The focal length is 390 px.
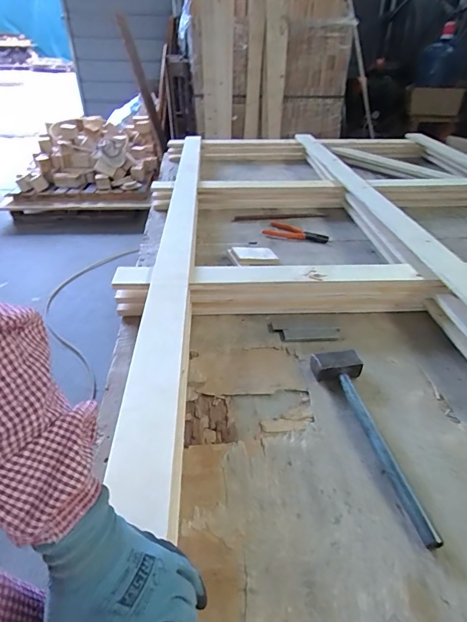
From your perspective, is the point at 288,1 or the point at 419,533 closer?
the point at 419,533

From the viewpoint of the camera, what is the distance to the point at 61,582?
28.9 centimetres

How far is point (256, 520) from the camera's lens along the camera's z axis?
1.559ft

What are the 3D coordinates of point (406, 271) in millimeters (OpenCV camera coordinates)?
(366, -84, 816)

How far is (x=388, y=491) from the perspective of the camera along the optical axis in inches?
19.71

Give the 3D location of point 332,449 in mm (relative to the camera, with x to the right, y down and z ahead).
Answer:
(143, 201, 560)

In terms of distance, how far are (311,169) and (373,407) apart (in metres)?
1.255

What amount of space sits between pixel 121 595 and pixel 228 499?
0.218 metres

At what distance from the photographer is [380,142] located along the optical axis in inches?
75.05

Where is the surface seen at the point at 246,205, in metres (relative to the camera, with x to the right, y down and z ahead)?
(0.042, -0.350, 1.286)

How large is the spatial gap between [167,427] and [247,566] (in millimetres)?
177

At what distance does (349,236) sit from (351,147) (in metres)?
0.839

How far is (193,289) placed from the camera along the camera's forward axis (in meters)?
0.780

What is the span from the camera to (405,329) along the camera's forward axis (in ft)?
2.609

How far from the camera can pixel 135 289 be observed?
2.487 ft

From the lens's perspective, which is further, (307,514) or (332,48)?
(332,48)

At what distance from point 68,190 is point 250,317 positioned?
87.88 inches

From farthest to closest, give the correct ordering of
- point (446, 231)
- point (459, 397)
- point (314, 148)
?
point (314, 148) > point (446, 231) > point (459, 397)

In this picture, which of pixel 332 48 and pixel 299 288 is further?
pixel 332 48

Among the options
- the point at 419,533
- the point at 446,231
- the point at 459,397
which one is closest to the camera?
the point at 419,533

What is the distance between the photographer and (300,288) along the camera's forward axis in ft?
2.571

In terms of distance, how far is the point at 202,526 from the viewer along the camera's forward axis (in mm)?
466

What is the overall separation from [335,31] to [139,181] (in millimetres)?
1480
